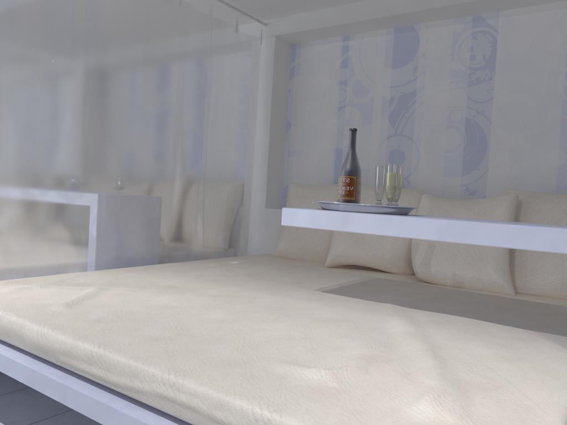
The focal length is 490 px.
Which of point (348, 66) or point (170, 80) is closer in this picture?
point (170, 80)

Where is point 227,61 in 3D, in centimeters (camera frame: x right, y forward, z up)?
(-35, 310, 96)

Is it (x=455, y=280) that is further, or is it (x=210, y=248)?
(x=210, y=248)

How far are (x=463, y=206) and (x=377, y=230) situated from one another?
3.67 ft

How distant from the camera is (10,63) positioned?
2.04 metres

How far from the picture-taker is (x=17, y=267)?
2.15m

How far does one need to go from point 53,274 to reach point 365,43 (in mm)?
2299

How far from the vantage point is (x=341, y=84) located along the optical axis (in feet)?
10.8

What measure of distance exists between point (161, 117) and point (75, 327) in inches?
63.3

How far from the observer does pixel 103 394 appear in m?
1.16

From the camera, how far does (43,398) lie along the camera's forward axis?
1804 millimetres

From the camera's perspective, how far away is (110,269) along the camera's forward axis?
246 centimetres

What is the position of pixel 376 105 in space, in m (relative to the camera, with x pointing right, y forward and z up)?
(0.59, 3.14, 0.68)

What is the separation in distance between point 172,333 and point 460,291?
57.6 inches

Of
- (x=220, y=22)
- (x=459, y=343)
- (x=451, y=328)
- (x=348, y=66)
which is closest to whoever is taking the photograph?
(x=459, y=343)

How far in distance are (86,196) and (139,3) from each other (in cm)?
104

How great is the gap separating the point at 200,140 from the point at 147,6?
0.79m

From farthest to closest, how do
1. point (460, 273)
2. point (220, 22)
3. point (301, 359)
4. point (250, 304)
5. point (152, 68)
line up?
point (220, 22) → point (152, 68) → point (460, 273) → point (250, 304) → point (301, 359)

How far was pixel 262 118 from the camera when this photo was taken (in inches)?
134

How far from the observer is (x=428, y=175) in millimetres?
2939

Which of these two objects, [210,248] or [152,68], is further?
[210,248]

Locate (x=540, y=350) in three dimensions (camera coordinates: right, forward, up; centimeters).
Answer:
(71, 135, -38)

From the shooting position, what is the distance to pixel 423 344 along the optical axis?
1.31 meters
